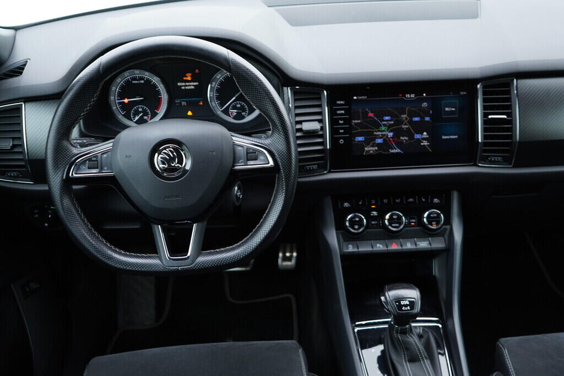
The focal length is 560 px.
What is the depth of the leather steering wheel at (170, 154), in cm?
84.7
